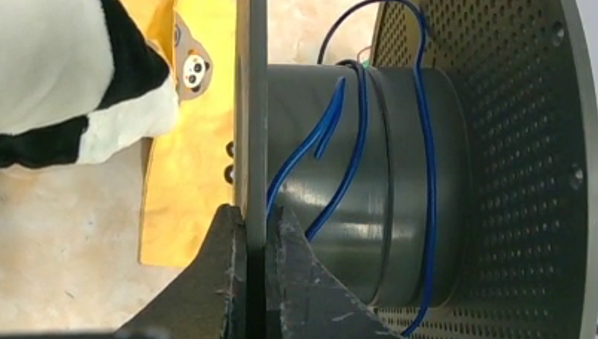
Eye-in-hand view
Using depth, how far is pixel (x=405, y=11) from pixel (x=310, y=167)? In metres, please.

roughly 0.08 m

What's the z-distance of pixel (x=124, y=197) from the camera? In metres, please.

roughly 0.51 m

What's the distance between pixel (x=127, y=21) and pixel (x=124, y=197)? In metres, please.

roughly 0.16 m

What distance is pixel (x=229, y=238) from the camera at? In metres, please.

roughly 0.12 m

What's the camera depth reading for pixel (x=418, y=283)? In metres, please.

roughly 0.18 m

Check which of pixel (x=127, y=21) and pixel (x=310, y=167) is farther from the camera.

pixel (x=127, y=21)

